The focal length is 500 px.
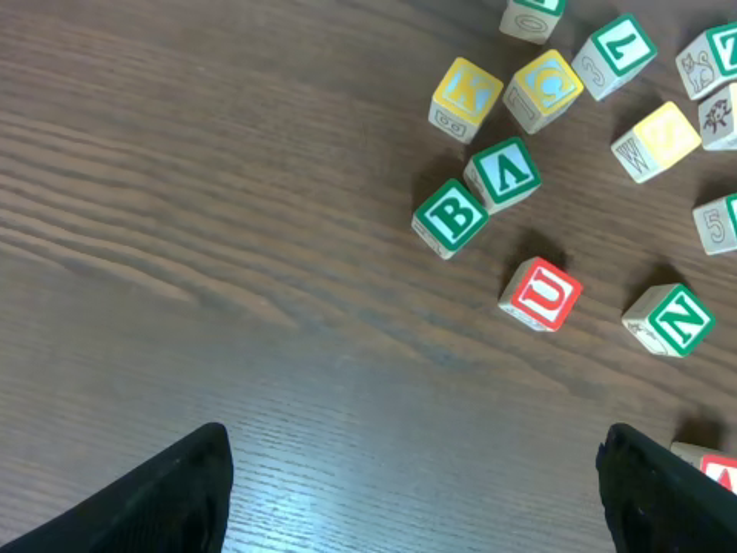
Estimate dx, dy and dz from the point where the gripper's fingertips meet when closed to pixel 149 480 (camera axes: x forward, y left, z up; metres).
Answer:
(-0.020, 0.039, 0.004)

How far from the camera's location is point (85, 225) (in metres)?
0.301

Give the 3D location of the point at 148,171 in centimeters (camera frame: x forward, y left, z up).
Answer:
(30.3, 12.8, 6.2)

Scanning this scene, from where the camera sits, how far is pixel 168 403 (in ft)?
0.949

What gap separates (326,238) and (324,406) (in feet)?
0.315

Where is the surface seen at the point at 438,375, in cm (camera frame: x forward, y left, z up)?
(28.5, -4.1, -5.7)

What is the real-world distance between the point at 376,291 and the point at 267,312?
0.064 m

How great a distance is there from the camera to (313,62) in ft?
1.005

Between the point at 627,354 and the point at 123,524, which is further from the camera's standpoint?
the point at 627,354

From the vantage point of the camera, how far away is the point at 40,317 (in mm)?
296

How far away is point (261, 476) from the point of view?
283 mm

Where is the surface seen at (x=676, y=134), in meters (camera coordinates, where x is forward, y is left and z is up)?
(0.263, -0.172, 0.080)

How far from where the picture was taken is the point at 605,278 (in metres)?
0.287

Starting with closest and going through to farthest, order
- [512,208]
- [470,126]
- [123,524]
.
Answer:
[123,524], [470,126], [512,208]

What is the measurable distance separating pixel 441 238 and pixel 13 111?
26.2cm

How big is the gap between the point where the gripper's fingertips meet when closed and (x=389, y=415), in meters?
0.195

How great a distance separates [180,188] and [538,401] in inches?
9.56

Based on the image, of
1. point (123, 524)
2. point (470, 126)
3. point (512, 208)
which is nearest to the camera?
point (123, 524)

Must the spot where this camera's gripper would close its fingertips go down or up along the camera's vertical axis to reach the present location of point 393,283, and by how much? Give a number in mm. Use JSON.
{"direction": "up", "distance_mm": 30}

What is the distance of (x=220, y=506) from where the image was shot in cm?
9.6

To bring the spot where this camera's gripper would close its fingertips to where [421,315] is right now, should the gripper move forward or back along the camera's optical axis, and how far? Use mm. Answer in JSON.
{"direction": "forward", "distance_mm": 194}

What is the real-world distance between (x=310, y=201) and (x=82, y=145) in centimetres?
13.8

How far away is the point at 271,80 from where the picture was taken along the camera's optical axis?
306 mm

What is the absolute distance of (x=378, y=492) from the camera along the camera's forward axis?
0.280 meters

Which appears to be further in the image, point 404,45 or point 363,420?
point 404,45

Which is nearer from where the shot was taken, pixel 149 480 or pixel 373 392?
pixel 149 480

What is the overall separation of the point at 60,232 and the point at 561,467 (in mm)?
318
